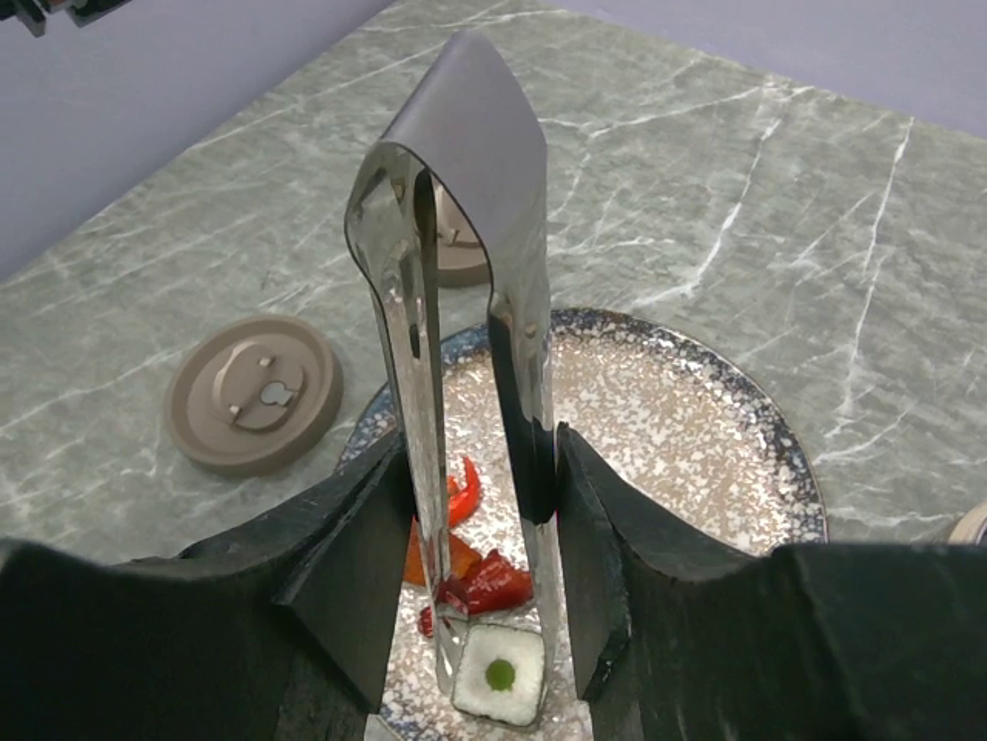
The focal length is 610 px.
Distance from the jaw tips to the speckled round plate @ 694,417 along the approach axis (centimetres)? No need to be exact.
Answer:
13 cm forward.
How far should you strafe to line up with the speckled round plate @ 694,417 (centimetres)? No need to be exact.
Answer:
Close to 12 cm right.
